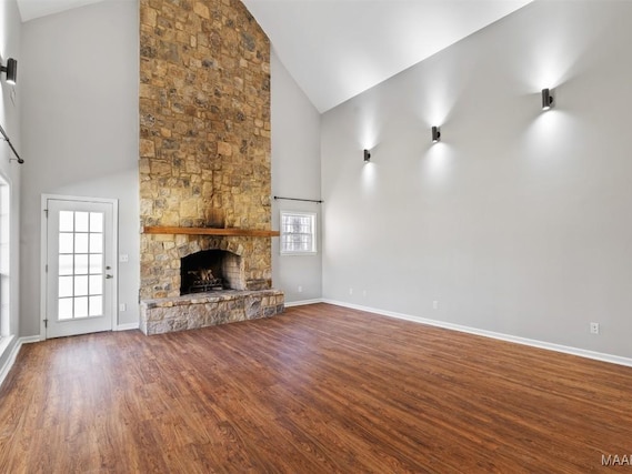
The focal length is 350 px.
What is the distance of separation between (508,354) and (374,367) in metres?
1.65

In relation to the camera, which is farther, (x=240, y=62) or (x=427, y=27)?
(x=240, y=62)

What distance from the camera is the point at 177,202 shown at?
5.97 m

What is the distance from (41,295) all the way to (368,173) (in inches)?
218

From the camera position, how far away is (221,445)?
7.52ft

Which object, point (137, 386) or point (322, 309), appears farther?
point (322, 309)

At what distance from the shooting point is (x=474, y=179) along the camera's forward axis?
5.06m

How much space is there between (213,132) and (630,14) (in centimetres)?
583

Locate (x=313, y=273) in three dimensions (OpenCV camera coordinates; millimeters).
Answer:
(-47, 805, 7754)

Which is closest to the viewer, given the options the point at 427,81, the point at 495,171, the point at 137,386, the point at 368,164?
the point at 137,386

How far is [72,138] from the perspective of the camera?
517 cm

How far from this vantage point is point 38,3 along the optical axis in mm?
4616

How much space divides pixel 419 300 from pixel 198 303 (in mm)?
3573

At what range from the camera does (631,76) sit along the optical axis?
364 cm

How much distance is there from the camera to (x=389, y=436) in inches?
93.3

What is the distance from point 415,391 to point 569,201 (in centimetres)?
289

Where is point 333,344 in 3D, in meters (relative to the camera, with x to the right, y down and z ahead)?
(0.23, 1.40, 4.58)

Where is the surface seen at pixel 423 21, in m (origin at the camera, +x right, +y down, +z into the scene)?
(1.58, -3.16, 5.17)

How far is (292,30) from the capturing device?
6.67 metres

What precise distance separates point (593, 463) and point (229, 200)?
591cm

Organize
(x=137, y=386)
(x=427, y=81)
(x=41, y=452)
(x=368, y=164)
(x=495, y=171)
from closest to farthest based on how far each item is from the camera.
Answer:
(x=41, y=452), (x=137, y=386), (x=495, y=171), (x=427, y=81), (x=368, y=164)

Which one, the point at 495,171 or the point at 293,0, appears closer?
the point at 495,171

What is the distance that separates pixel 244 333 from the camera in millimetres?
5216
